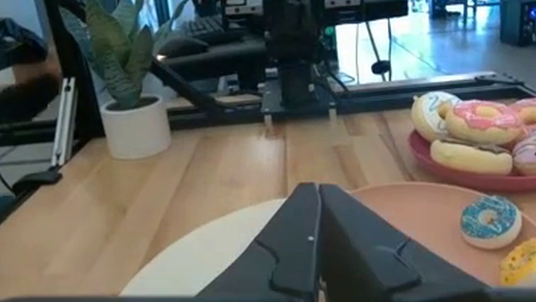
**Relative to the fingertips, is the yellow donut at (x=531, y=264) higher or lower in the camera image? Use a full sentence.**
The yellow donut at (x=531, y=264) is lower in the camera image.

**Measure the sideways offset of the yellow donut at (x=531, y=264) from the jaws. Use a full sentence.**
The TCP must translate sideways to align with the yellow donut at (x=531, y=264), by 15.7 cm right.

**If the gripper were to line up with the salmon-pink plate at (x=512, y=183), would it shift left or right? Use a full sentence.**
To grasp the salmon-pink plate at (x=512, y=183), the jaws have to slide right.

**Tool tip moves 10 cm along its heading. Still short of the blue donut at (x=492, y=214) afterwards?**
Yes.

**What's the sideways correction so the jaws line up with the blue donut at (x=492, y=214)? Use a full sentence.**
Lining my fingers up with the blue donut at (x=492, y=214) takes a sideways move of 16.6 cm right.

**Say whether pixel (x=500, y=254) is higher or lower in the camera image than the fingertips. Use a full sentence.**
In the camera image, pixel (x=500, y=254) appears lower than the fingertips.

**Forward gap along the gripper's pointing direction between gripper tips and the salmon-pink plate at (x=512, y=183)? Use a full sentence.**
The forward offset of the salmon-pink plate at (x=512, y=183) from the gripper's fingertips along the gripper's axis is 30.9 cm.

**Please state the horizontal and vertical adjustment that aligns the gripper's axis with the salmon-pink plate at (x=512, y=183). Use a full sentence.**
In the gripper frame, pointing the fingers straight at the salmon-pink plate at (x=512, y=183) calls for a shift of 22.2 cm right and 15.6 cm down.

